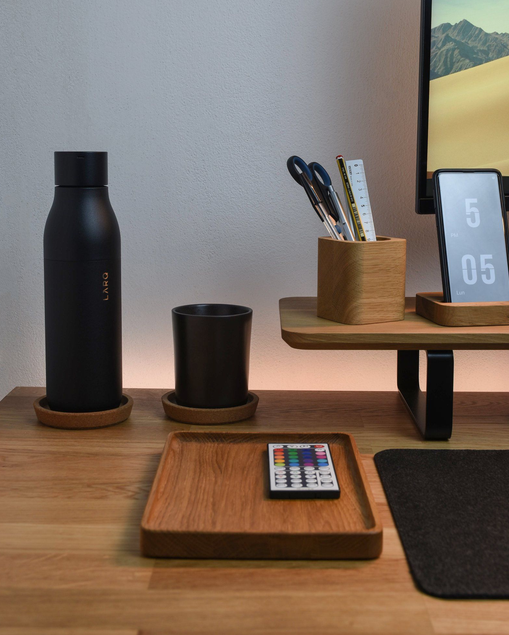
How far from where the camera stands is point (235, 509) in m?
0.55

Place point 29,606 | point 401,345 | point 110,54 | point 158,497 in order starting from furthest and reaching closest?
1. point 110,54
2. point 401,345
3. point 158,497
4. point 29,606

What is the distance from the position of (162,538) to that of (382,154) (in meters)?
0.69

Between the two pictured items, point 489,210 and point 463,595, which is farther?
point 489,210

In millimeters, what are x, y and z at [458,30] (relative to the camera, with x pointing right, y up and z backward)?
(275, 388, -829)

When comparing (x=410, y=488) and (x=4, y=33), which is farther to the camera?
(x=4, y=33)

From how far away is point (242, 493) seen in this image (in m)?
0.58

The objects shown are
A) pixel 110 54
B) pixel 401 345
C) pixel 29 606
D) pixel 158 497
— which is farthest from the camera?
pixel 110 54

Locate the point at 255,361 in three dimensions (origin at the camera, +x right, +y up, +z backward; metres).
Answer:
(0.00, -0.07, -1.02)

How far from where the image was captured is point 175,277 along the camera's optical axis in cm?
100

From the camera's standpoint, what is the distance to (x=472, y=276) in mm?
768

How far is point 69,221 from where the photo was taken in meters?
0.73

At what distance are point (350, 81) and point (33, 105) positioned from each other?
0.49 meters

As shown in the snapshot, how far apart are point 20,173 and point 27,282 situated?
174 millimetres

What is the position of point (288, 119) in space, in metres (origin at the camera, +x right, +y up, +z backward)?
(0.05, 0.31, -0.95)

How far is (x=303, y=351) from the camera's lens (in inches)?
40.0

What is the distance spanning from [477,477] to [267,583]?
277 millimetres

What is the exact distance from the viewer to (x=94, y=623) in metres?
0.42

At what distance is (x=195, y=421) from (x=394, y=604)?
392 mm

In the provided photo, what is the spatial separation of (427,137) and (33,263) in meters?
0.63

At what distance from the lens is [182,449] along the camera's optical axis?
69cm

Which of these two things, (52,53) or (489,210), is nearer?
(489,210)

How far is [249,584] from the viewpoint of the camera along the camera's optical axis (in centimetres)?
46
